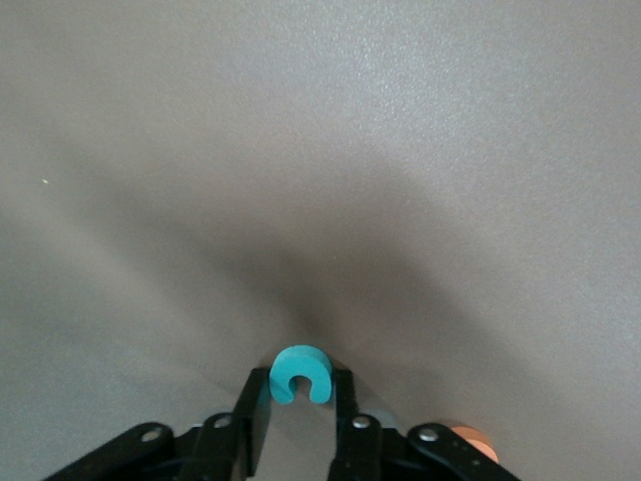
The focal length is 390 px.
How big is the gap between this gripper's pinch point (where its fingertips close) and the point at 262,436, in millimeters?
23

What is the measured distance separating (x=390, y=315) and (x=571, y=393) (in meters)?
0.077

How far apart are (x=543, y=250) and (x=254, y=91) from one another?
0.115 meters

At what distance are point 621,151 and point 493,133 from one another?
43 mm

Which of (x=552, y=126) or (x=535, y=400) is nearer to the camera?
(x=552, y=126)

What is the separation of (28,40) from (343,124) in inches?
4.39

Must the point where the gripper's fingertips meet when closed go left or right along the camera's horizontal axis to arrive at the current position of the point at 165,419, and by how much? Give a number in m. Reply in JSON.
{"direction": "left", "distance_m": 0.057}

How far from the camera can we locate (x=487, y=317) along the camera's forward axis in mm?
144

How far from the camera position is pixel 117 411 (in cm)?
16.5

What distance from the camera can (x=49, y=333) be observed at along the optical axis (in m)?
0.158

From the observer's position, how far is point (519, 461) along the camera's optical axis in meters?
0.157

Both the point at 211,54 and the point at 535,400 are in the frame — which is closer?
the point at 211,54

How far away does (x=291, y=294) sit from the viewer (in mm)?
147

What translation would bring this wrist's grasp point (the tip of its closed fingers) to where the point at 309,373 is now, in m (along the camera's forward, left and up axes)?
(-0.017, -0.005, 0.014)

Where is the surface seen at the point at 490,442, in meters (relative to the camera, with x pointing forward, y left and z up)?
(0.156, -0.067, -0.080)

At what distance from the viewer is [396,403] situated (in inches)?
6.09

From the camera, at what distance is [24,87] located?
0.136 meters

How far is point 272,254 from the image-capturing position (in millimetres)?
144

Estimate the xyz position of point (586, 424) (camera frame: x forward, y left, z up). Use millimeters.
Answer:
(151, -103, -70)

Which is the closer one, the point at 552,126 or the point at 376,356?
the point at 552,126

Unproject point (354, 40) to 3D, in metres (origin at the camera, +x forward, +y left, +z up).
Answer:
(0.125, -0.010, 0.066)

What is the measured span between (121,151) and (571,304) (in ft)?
0.565

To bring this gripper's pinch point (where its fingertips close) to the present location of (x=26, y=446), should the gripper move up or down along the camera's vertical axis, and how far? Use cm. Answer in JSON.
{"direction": "down", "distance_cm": 2.8}

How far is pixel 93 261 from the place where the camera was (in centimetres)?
14.9

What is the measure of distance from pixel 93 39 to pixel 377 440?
0.157 meters
